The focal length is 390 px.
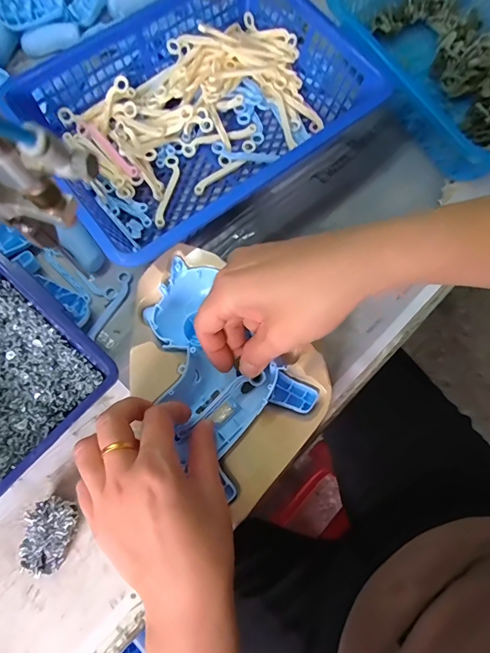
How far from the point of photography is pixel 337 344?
0.351 metres

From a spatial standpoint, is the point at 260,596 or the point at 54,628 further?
the point at 260,596

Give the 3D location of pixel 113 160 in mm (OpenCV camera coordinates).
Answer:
(-125, -154, 377)

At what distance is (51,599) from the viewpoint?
0.280m

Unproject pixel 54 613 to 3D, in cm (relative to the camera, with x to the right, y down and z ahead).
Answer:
(-14.7, 22.3, 27.7)

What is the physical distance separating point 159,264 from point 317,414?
17.4 cm

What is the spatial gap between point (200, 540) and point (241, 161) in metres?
0.348

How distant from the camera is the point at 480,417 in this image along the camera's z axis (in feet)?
3.352

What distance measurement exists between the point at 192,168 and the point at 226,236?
78 mm

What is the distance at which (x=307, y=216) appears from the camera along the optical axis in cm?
39.8

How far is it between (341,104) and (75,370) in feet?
1.170

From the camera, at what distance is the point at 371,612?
310 millimetres

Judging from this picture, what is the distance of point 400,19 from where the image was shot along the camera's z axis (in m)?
0.448

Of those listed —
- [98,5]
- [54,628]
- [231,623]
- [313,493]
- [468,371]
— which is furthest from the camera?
[468,371]

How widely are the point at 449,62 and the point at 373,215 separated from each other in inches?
6.95

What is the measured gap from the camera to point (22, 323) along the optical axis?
319 millimetres

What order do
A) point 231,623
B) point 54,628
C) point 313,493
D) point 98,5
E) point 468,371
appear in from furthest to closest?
point 468,371 > point 313,493 > point 98,5 > point 54,628 > point 231,623

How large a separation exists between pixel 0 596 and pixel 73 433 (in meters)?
0.134

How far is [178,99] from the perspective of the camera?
41.4cm

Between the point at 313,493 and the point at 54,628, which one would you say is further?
the point at 313,493

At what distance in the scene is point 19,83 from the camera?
0.350 m

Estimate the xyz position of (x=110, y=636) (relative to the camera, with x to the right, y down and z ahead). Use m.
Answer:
(-0.103, 0.237, 0.273)

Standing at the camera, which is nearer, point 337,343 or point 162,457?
point 162,457
